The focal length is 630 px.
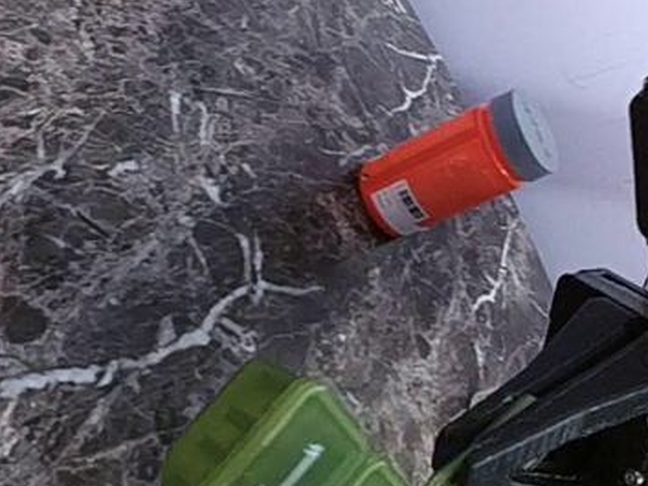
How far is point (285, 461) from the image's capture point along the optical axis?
11.7cm

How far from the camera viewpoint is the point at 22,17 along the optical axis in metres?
0.23

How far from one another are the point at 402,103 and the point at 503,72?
225 millimetres

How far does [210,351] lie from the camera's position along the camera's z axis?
0.24 metres

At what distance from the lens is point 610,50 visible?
582 mm

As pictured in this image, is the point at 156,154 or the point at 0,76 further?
the point at 156,154

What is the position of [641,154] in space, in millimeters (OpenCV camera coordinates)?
(92, -27, 166)

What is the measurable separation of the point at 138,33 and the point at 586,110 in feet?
1.63

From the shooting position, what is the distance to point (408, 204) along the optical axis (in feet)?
1.18

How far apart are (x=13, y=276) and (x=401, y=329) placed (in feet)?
0.75

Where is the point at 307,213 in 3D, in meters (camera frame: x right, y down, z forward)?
(-0.009, -0.015, 0.329)

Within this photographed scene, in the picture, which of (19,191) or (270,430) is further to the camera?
(19,191)

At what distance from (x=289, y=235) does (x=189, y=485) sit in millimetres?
204

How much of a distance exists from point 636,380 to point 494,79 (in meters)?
0.55

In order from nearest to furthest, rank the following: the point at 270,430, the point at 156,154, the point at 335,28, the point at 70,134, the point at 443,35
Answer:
the point at 270,430 → the point at 70,134 → the point at 156,154 → the point at 335,28 → the point at 443,35

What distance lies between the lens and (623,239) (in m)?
0.64

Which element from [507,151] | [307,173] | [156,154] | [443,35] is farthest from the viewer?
[443,35]

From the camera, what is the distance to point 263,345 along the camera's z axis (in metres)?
0.27

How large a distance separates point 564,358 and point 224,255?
0.15 meters

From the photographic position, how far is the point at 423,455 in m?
0.34

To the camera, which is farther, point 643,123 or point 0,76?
point 0,76

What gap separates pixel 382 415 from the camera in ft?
1.05

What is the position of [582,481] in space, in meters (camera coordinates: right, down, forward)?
(0.083, 0.073, 0.177)
